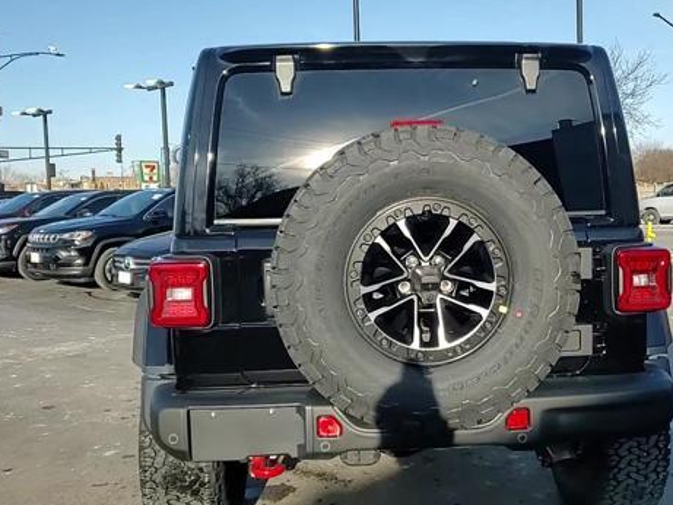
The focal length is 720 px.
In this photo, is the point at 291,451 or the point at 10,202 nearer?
the point at 291,451

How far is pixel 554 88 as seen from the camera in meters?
2.84

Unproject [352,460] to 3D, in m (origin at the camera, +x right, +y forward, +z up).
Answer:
(0.06, 2.59, -0.76)

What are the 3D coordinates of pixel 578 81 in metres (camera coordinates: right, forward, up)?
(0.97, 2.83, 0.69)

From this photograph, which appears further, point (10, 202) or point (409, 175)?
point (10, 202)

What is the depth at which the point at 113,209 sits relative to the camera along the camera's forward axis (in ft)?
40.2

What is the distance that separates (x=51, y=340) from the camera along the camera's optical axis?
26.0 feet

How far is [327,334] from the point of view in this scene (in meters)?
2.32

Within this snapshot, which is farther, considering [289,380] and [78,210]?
[78,210]

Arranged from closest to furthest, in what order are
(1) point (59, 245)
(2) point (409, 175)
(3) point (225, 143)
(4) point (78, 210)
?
(2) point (409, 175) → (3) point (225, 143) → (1) point (59, 245) → (4) point (78, 210)

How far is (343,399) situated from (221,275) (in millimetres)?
636

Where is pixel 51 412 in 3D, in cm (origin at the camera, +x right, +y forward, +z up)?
(-206, 532, -116)

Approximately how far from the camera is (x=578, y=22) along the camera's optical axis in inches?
653

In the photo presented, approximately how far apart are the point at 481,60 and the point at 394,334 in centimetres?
117

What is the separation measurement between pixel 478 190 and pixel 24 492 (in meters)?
3.04

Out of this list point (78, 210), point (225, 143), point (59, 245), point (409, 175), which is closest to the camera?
point (409, 175)

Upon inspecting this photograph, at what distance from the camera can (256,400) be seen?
98.6 inches

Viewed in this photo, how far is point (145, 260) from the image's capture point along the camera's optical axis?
30.0 feet

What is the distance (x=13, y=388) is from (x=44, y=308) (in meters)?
4.38

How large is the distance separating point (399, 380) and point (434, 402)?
0.44 ft

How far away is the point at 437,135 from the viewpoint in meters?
2.32

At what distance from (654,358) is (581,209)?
0.64m

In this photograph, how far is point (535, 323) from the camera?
231cm
